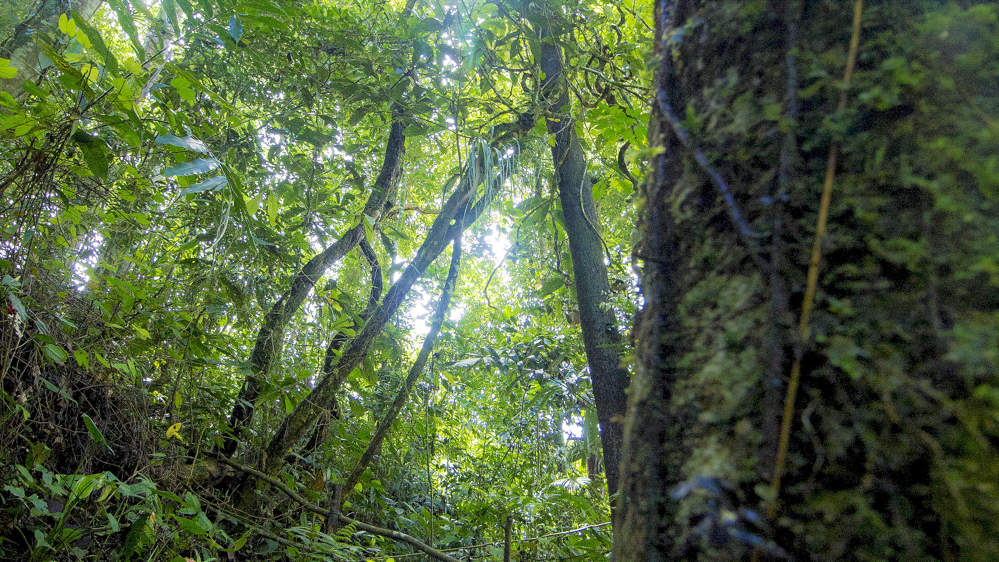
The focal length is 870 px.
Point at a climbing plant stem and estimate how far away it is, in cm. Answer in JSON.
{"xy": [820, 227], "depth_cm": 122.2}
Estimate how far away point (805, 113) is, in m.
1.302
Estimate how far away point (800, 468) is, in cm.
111.3
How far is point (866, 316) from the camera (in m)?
1.150
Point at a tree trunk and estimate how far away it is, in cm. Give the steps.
Pixel: (586, 261)
Endpoints: (548, 41), (614, 495)
Size in pixels = sqrt((614 - 548)^2 + (495 - 41)^2) = 459 px
Actual size ≈ 238.9 cm
Distance = focal length * actual size / size in pixels = 870 * 238.9 / 459 = 452.8 cm
